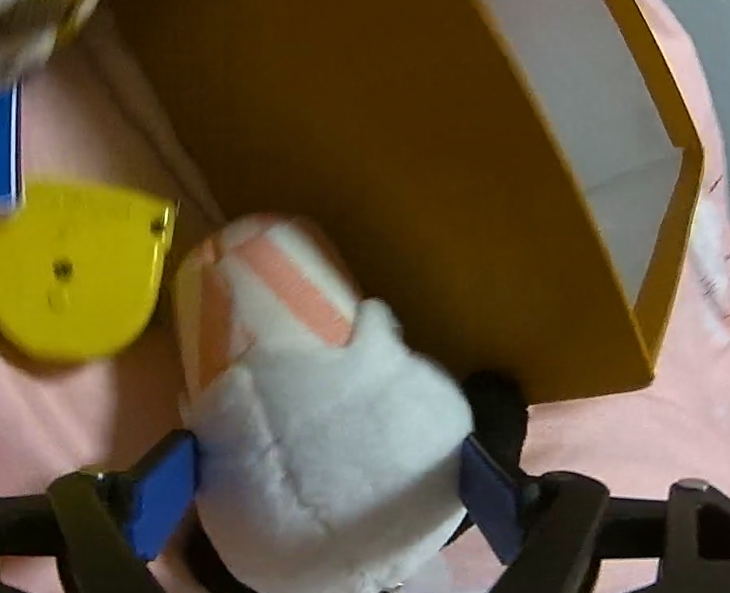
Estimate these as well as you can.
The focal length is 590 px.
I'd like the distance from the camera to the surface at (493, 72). 12.2 centimetres.
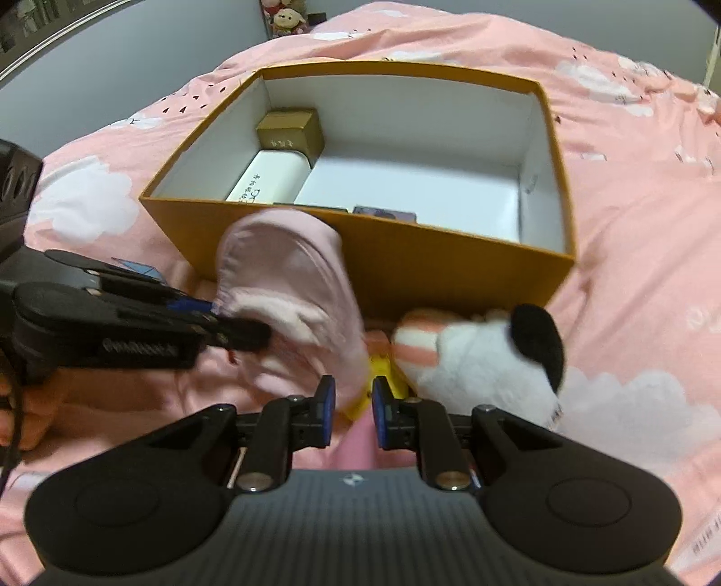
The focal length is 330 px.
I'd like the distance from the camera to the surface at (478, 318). 20.2 centimetres.
